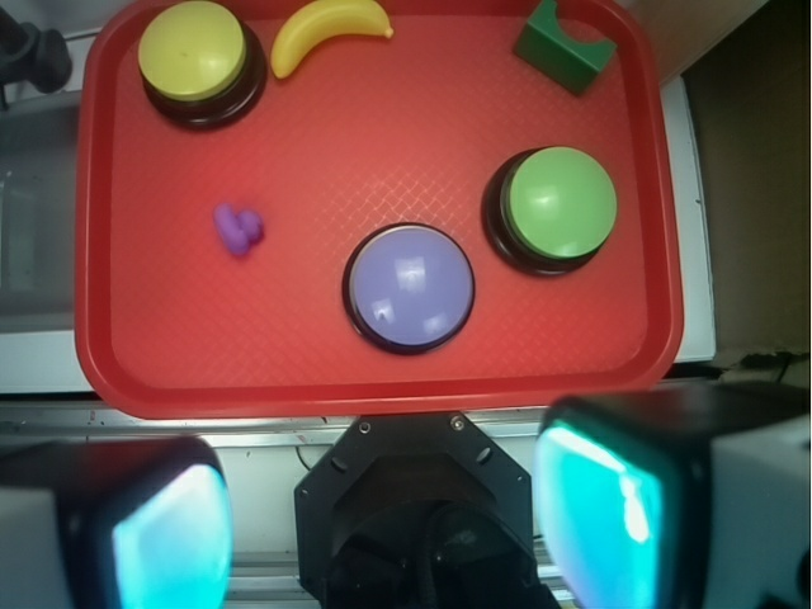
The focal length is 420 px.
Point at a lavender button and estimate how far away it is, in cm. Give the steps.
Location: (409, 284)
Opposite edges: (347, 289), (473, 289)
Span in pixels = 473 - 347 = 126 px
Actual span ≈ 7.8 cm
Depth = focal length * actual span / span in pixels = 420 * 7.8 / 126 = 26.0 cm
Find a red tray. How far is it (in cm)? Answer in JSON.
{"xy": [379, 387], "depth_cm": 27.9}
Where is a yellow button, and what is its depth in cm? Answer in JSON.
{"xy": [193, 50], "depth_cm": 25.4}
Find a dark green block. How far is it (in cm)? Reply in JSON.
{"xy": [565, 45], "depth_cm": 26.8}
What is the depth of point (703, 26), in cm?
23.4
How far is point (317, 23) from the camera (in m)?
0.277
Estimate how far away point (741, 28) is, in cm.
25.1
